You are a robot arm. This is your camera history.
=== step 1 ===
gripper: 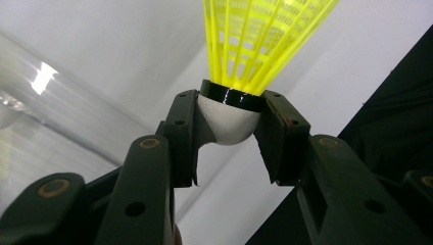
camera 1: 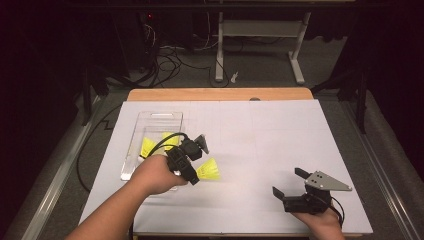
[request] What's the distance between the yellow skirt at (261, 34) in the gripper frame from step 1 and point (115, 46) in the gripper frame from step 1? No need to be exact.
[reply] around 5 inches
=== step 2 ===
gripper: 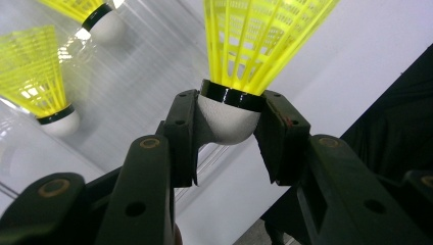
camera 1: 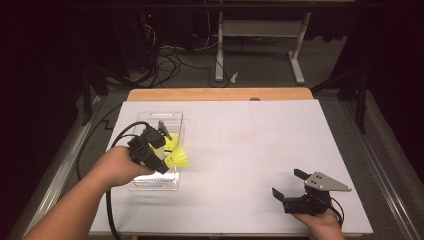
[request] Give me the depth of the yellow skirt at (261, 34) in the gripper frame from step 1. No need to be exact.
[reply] around 3 inches
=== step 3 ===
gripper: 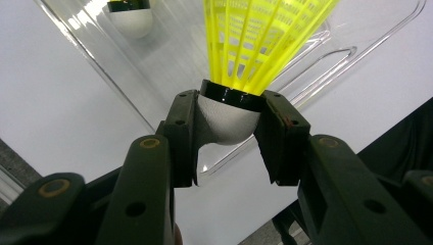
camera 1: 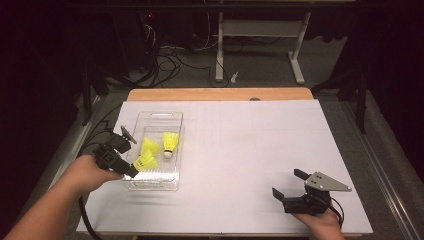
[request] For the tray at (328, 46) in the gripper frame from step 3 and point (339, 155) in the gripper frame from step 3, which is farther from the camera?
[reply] the tray at (328, 46) in the gripper frame from step 3
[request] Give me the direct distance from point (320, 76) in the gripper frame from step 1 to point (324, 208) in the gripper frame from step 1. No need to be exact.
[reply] around 6 inches
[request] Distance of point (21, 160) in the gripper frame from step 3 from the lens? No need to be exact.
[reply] around 7 inches
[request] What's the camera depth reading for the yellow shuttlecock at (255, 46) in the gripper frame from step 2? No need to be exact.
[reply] around 3 inches
